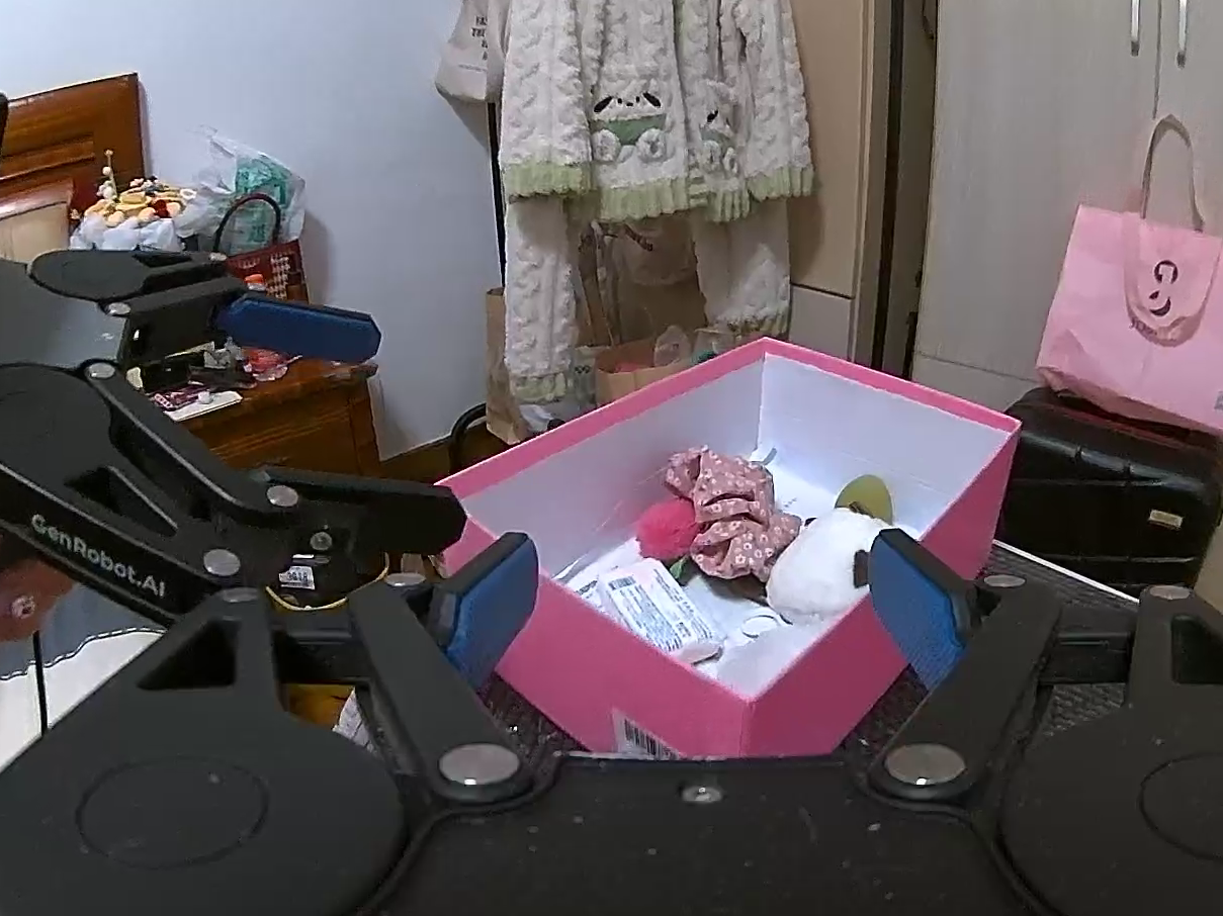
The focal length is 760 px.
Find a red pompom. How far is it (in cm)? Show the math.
Pixel: (663, 527)
Edge pixels: (637, 539), (697, 522)
Span in pixels = √((697 - 637)² + (539 - 522)²) = 62 px
Real span ≈ 3.8 cm
Depth = focal length · real span / span in pixels = 760 · 3.8 / 62 = 46.6 cm
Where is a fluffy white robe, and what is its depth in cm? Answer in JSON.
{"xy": [650, 82], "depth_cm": 106.7}
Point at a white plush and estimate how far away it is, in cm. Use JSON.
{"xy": [821, 567], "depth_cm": 38.9}
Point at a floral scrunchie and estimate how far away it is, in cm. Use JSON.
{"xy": [725, 507], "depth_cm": 43.2}
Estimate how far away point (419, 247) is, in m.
1.565
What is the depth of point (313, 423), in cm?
112.0
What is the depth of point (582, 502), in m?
0.445
